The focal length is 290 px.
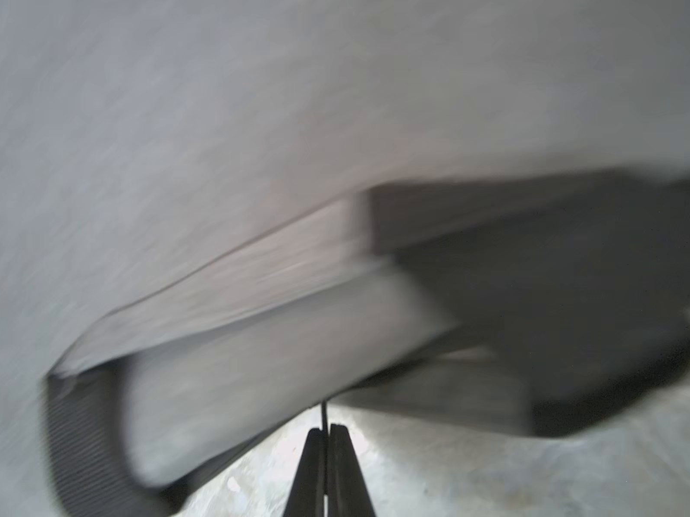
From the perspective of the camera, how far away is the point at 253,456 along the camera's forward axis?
0.131m

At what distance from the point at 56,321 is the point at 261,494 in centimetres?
12.0

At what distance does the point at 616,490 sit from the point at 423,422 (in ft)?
0.190

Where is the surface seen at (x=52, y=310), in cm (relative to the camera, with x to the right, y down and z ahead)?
(-13.5, 2.2, 12.6)

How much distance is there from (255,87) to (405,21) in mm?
56

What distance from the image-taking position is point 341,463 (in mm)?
73

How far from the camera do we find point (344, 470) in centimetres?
7.1

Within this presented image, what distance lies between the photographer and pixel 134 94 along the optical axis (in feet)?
0.384

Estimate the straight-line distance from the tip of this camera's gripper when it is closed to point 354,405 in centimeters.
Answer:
2.6

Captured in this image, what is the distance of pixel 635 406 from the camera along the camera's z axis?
0.092 m

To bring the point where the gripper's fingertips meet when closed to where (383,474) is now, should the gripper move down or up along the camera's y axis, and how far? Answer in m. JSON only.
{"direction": "down", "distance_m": 0.027}

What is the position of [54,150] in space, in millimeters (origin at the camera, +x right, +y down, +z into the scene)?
(-135, -47, 129)

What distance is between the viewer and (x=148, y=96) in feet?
0.379

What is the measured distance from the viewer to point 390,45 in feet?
0.333

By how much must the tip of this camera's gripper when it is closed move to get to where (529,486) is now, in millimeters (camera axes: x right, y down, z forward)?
(66, 19, 5)

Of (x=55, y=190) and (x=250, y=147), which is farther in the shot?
(x=55, y=190)

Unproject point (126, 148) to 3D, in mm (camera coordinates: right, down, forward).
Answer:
(-92, -43, 118)

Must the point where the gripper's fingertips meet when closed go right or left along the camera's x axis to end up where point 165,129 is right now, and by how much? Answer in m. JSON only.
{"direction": "left", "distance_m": 0.067}

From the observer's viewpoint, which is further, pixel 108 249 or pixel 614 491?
pixel 108 249

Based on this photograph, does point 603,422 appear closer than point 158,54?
Yes

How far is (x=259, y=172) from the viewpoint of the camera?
0.105 metres

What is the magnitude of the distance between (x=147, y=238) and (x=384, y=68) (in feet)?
0.346

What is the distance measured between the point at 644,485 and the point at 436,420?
0.060 metres

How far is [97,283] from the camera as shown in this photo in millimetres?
118

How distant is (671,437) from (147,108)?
20.7 cm
